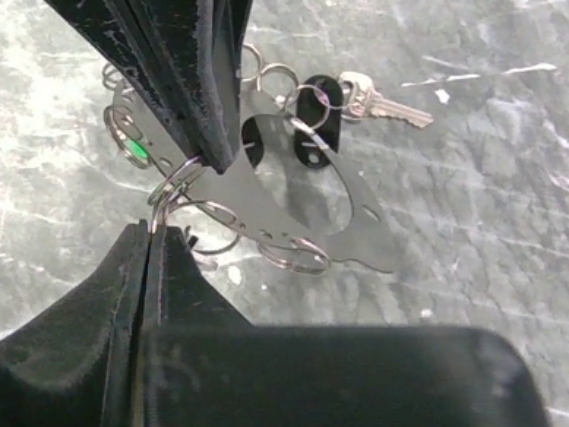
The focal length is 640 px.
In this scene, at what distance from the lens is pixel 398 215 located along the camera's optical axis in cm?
33.3

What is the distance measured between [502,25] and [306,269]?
0.170 m

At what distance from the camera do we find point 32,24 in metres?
0.312

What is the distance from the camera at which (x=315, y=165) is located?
0.328 m

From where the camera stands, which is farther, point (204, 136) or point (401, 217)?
point (401, 217)

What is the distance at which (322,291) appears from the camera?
322 mm

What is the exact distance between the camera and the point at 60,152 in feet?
1.009

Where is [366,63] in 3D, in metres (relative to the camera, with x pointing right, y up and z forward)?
(0.042, 0.079, 0.339)

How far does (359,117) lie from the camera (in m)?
0.334

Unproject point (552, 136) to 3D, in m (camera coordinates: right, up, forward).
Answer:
(0.136, 0.041, 0.351)

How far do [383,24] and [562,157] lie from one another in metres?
0.114

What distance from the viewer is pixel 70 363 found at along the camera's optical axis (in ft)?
0.223

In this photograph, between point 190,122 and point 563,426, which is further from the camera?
point 563,426

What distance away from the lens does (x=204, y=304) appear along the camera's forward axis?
0.094 metres

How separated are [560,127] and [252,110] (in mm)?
160

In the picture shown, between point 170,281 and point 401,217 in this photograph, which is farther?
point 401,217

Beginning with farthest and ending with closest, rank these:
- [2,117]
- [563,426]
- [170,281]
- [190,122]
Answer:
[563,426], [2,117], [190,122], [170,281]

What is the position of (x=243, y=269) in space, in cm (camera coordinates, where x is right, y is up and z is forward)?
(-2.1, -2.7, 31.6)

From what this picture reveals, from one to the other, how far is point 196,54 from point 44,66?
0.224m

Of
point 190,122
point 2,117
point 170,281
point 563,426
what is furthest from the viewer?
point 563,426

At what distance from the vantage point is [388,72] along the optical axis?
0.340 meters

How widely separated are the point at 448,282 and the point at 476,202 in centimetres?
4.3

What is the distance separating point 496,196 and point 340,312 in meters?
0.100
